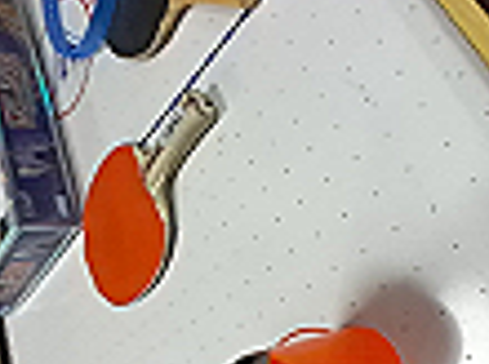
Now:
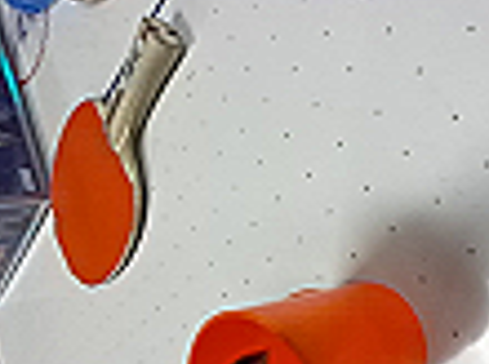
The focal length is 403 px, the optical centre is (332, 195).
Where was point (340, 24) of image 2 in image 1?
[349, 121]
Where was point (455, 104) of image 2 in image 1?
[433, 198]
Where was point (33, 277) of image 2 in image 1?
[56, 290]
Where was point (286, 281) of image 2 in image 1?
[295, 319]
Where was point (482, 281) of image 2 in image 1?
[449, 335]
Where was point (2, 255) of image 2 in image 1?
[30, 269]
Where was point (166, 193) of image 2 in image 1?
[194, 233]
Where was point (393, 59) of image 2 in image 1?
[389, 156]
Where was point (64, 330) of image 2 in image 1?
[85, 342]
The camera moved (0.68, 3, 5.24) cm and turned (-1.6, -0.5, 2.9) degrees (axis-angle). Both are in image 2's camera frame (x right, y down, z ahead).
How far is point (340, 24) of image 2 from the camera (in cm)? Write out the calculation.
Same point in image 1: (349, 121)
Lens distortion: small
Without the rotation = (349, 121) rotated by (1.6, 0.5, -2.9) degrees = (349, 108)
Parallax in y = 108 - 24 = 84 px
Pixels from centre = 108 - 195 = -87 px
Depth = (focal length * move down - pixels from centre * move ahead) / parallax = (403 * 3 - (-87) * 5.24) / 84 = (1209 - (-455.88)) / 84 = 1664.88 / 84 = 19.8 cm
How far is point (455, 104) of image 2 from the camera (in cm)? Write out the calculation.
Same point in image 1: (433, 198)
Lens distortion: small
Without the rotation = (433, 198) rotated by (1.6, 0.5, -2.9) degrees = (437, 182)
Parallax in y = 182 - 104 = 78 px
Pixels from centre = 182 - 195 = -13 px
Depth = (focal length * move down - pixels from centre * move ahead) / parallax = (403 * 3 - (-13) * 5.24) / 78 = (1209 - (-68.12)) / 78 = 1277.12 / 78 = 16.4 cm
